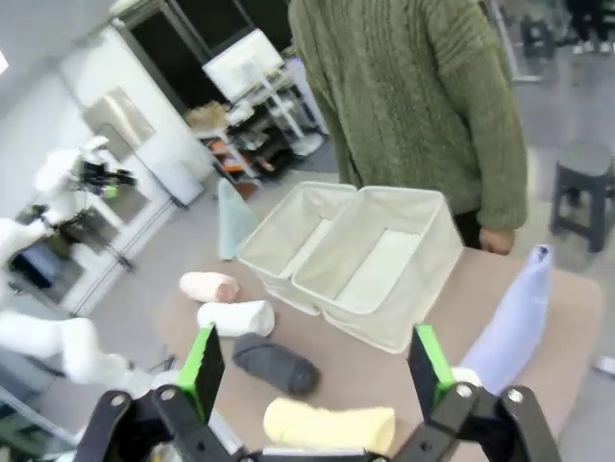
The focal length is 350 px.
[request] Give me the range from the camera to the surface at (570,423). Use cm. Roughly is fine. Reply in plain English.
[reply] About 91 centimeters.
[request] How far away from the viewer does the surface at (278,106) sit (cm)? Roughly is fine. Reply in plain English.
[reply] 332 centimeters.
[request] Checking: how far is the surface at (359,13) from my camera right now (cm)? Roughly is fine. Reply in plain English.
[reply] Around 56 centimeters.
[request] From the camera's point of view, is the surface at (321,407) or the surface at (81,362) farther away? Reply in plain English.
[reply] The farther one is the surface at (81,362).
[request] Is it the case that the surface at (516,242) lies farther from the camera than the surface at (496,263)?
[reply] Yes.
